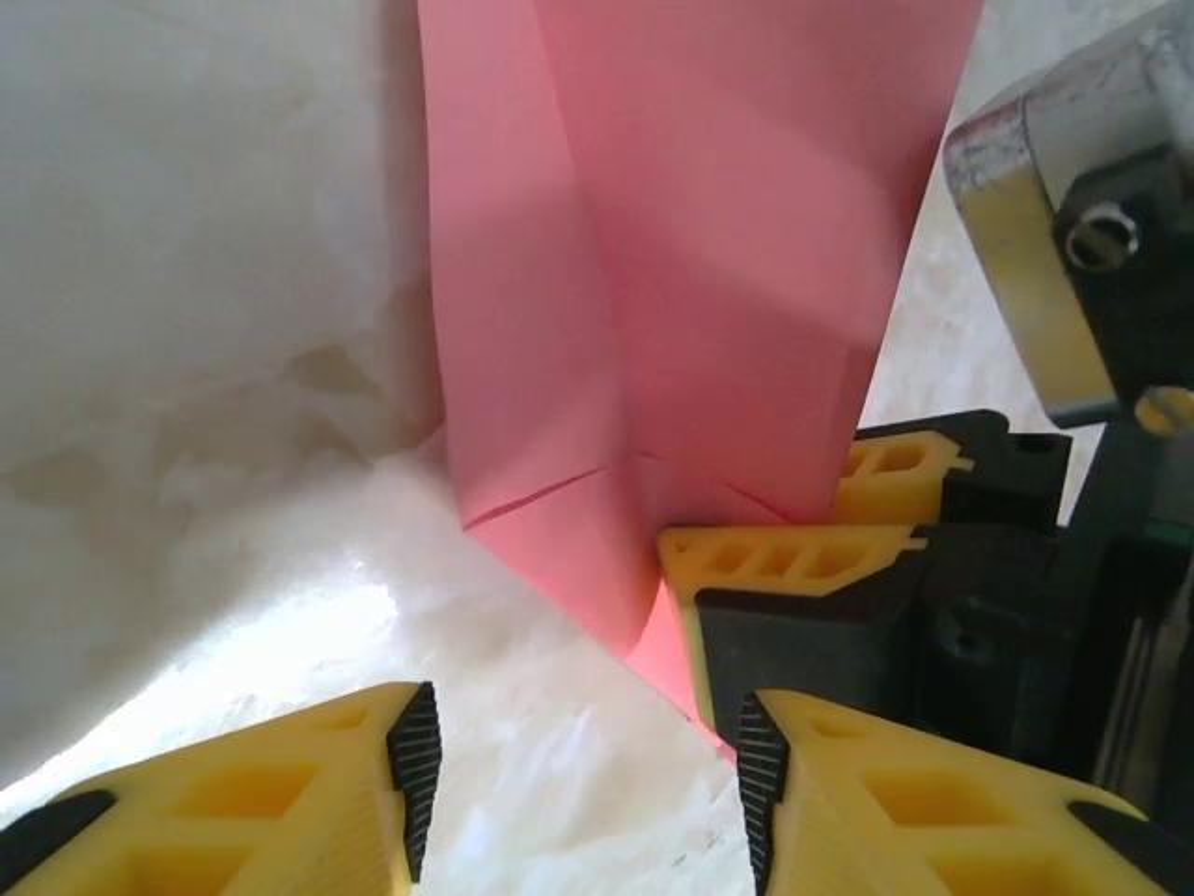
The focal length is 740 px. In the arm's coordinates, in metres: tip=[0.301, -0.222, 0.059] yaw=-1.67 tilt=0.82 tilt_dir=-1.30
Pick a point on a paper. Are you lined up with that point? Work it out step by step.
Paper: pixel (678, 185)
Where the gripper would land if lowered vertically: (401, 616)
Error right in the image ≈ 0.042 m
Error up in the image ≈ 0.073 m
Image right, in the arm's axes = (cos(yaw), sin(yaw)) = (cos(-1.67), sin(-1.67)) = (-0.099, -0.995)
Image up, in the arm's axes = (-sin(yaw), cos(yaw)) = (0.995, -0.099)
Move = error right × image right + error up × image up = 0.042 × (-0.099, -0.995) + 0.073 × (0.995, -0.099) = (0.068, -0.049) m
Target = tip + move = (0.301, -0.222) + (0.068, -0.049) = (0.369, -0.271) m
Length of the move = √(0.068² + (-0.049)²) = 0.084 m
Lined up (within 0.02 m)? 0.084 ≥ 0.02, so no
